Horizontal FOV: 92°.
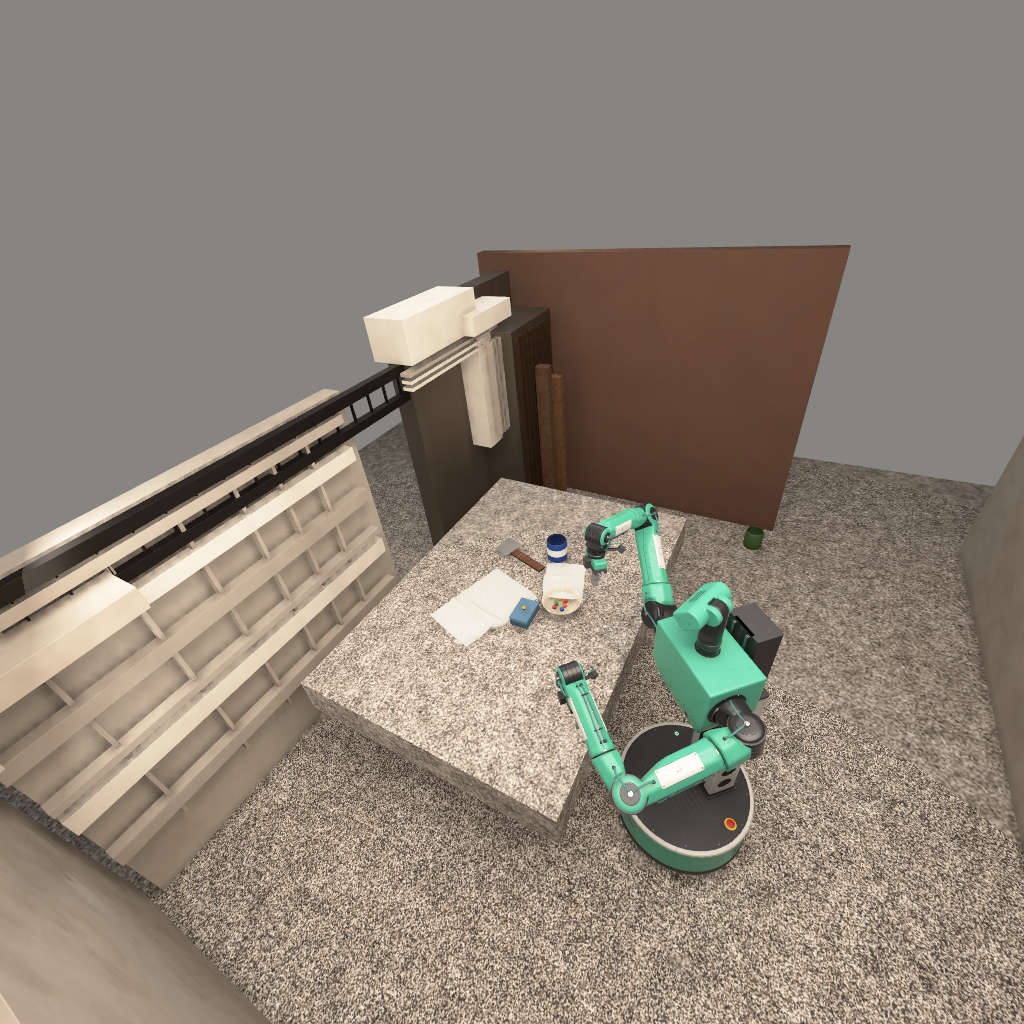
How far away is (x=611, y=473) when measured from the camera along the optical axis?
4345 mm

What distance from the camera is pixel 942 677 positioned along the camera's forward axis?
9.144 ft

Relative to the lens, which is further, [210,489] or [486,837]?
[486,837]

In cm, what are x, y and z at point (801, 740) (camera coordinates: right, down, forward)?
(150.9, 119.1, 258.2)

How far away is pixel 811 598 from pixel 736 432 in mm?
1251

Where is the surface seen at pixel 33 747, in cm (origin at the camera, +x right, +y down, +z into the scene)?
(-160.2, 78.8, 165.9)

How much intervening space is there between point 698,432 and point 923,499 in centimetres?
203.1

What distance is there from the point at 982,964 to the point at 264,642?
318.8 cm

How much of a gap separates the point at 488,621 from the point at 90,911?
64.88 inches

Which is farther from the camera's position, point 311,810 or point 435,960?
point 311,810

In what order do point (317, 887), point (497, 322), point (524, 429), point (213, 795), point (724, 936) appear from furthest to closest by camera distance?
1. point (524, 429)
2. point (497, 322)
3. point (213, 795)
4. point (317, 887)
5. point (724, 936)

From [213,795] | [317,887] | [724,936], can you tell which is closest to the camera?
[724,936]

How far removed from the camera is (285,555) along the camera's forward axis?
238.5 centimetres

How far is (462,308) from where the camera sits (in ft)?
9.967

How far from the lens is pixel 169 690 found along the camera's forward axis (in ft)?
6.958

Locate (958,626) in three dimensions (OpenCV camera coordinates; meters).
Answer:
(2.743, 0.704, 3.045)

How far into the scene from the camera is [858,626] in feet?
10.218

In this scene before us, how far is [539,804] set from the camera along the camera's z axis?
1799 mm

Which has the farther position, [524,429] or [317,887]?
[524,429]

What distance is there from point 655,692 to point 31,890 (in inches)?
102.93

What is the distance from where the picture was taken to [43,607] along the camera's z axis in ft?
5.487

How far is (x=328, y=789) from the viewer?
2.613m

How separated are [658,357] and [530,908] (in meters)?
3.315
